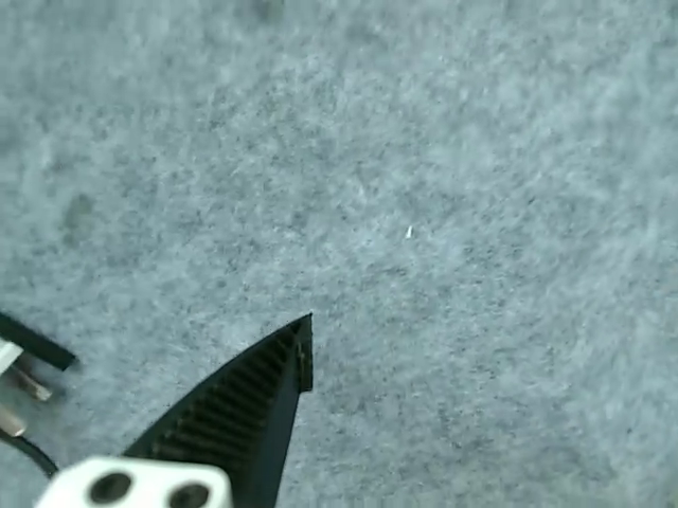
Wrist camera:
7 centimeters: is the spot at (173, 214) farther than that from the camera?
Yep.
What's the range from the camera to the spot at (244, 148), in cm? Answer in a sentence.
I'd say 12.1 centimeters.
I want to know how far the spot at (161, 284) is from the camera. Give it in cm. Tell me briefly.
Maybe 13.7 centimeters.
So how far away from us is the spot at (447, 41) in this picture, in cm? Answer in a sentence.
The spot at (447, 41) sits about 11.2 centimeters away.
Are the camera and the spot at (505, 209) separated by more than 7 centimeters?
Yep.
